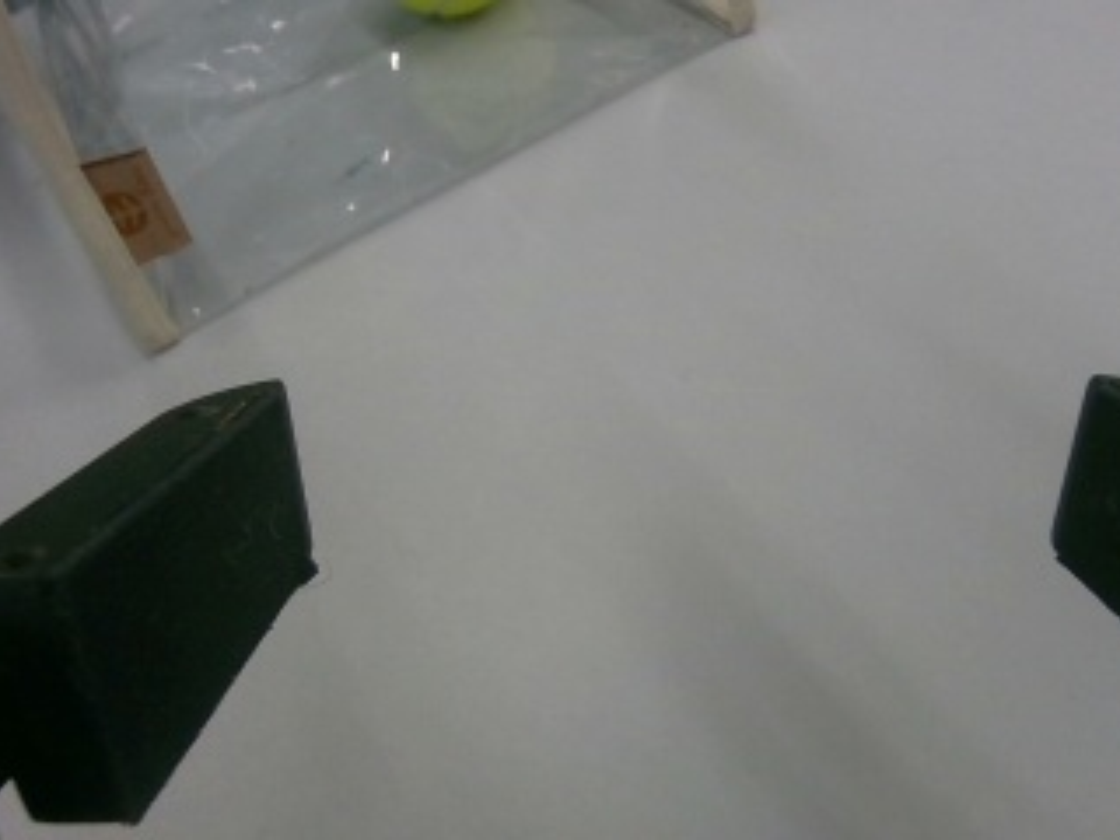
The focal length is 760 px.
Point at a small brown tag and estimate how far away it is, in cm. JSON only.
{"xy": [124, 176], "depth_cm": 21.3}
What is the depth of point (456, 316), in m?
0.24
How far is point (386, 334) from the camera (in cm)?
23.5
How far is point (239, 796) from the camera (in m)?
0.17
